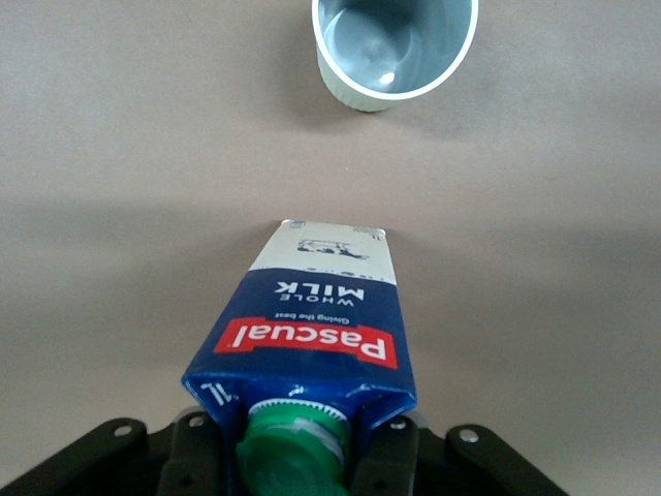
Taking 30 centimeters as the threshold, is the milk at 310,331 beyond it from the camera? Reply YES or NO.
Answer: NO.
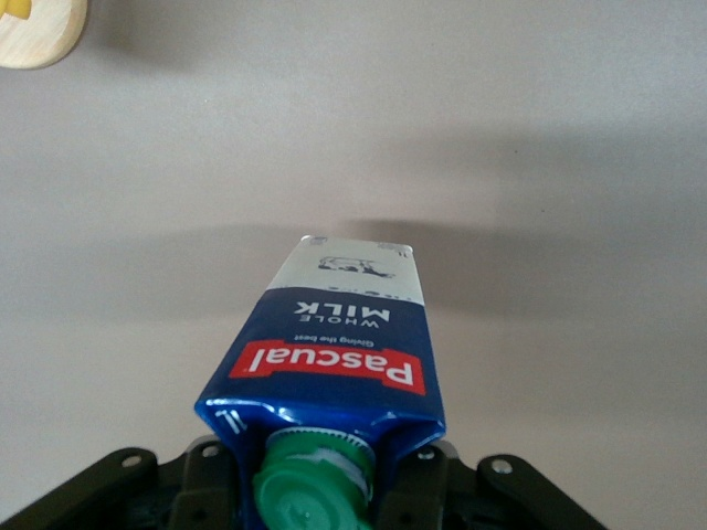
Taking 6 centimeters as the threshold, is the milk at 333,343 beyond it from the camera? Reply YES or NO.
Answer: YES.
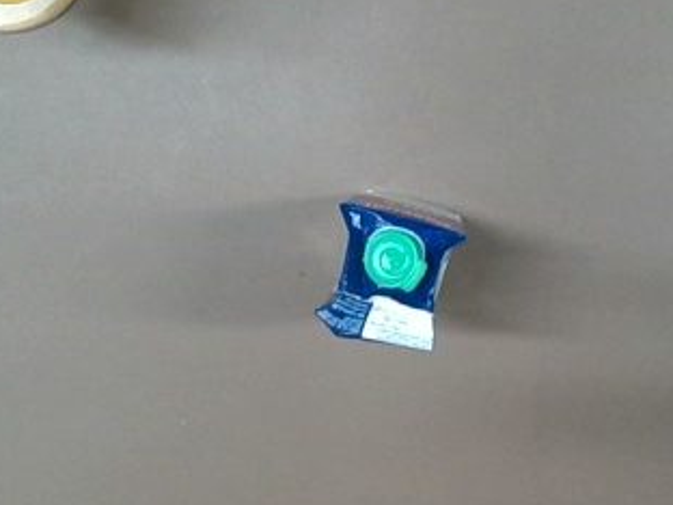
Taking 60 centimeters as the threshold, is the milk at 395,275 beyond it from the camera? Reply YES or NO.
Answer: NO.
